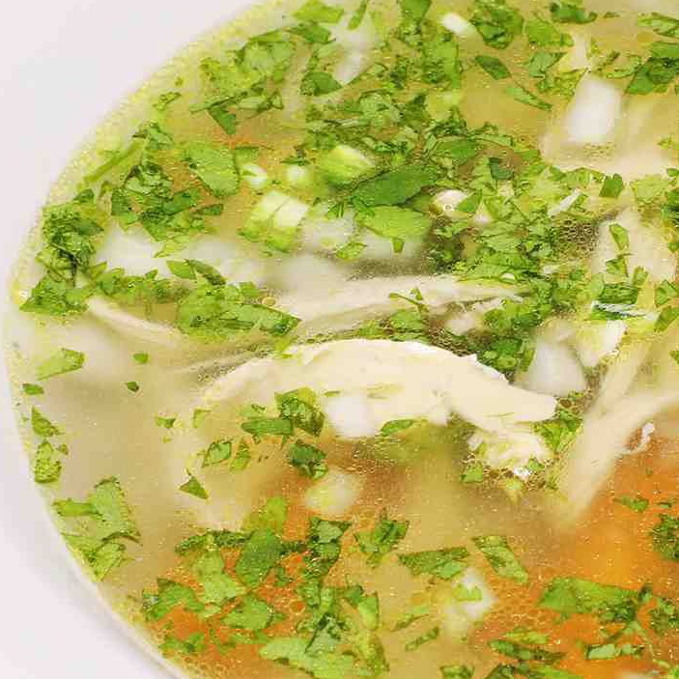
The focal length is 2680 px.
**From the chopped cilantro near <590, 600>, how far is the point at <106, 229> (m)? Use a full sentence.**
From the chopped cilantro near <590, 600> to the point at <106, 229> it is 0.091 m.

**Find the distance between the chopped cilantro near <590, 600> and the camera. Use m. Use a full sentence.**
Measured from the camera, the chopped cilantro near <590, 600> is 0.358 m away.

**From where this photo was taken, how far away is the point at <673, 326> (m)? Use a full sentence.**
The z-distance from the camera to the point at <673, 326> is 0.387 m.

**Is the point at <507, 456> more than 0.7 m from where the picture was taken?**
No.

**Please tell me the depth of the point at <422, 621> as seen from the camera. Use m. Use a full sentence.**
In this image, the depth of the point at <422, 621> is roughly 0.356 m.

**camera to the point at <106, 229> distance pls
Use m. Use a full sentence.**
The range from the camera to the point at <106, 229> is 0.395 m.

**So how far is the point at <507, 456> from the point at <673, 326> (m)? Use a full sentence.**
The point at <673, 326> lies at a distance from the point at <507, 456> of about 0.033 m.

